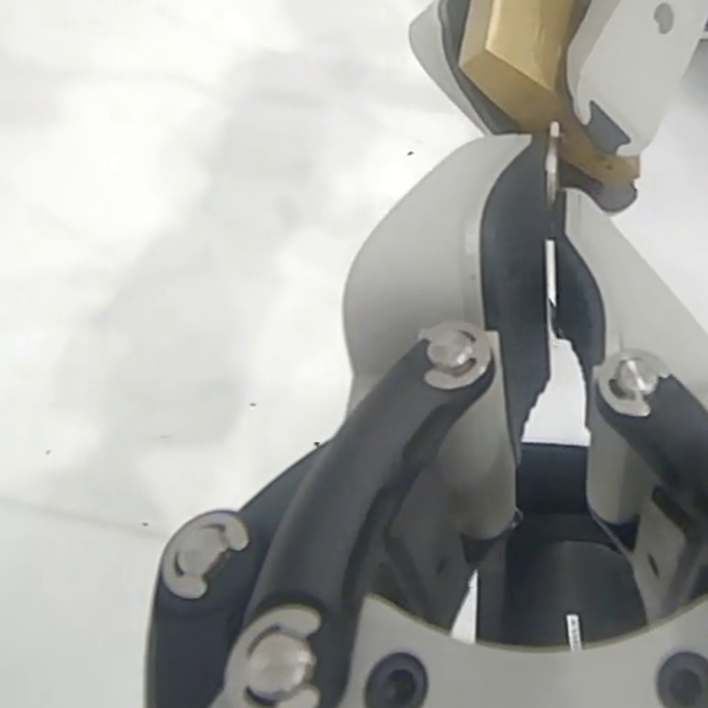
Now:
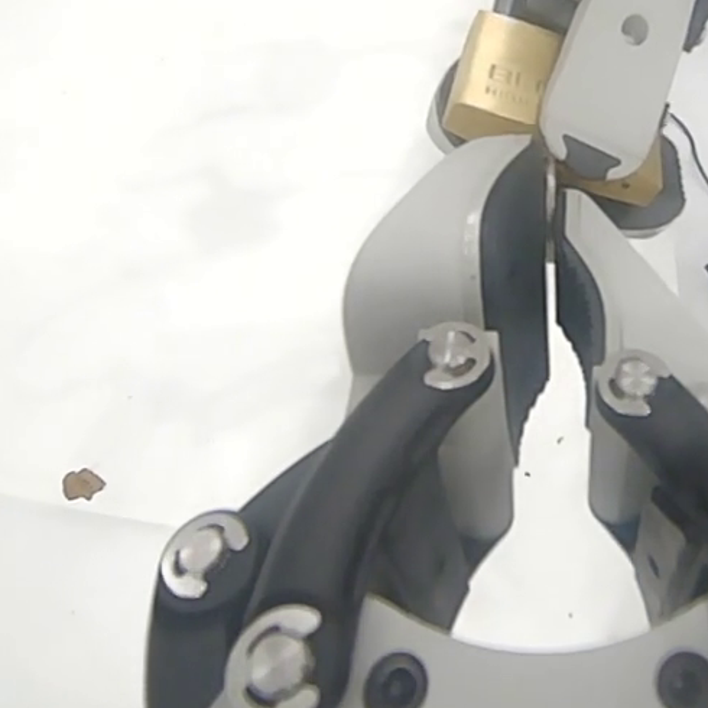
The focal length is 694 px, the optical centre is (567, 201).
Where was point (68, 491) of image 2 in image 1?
out of view
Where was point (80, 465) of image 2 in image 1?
out of view
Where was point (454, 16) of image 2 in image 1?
out of view
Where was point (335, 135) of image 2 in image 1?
[144, 26]
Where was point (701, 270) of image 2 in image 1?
hidden
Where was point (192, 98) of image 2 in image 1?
out of view
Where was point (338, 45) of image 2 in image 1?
out of view
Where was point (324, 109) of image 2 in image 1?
out of view
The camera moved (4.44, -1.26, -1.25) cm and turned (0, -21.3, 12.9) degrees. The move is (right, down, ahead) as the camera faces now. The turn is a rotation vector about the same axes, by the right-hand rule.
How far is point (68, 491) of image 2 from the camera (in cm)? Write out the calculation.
Same point in image 1: out of view, so can't triangulate
Depth by eye ~ 24.1 cm
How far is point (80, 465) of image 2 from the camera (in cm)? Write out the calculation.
Same point in image 1: out of view, so can't triangulate
Depth by eye ~ 24.8 cm
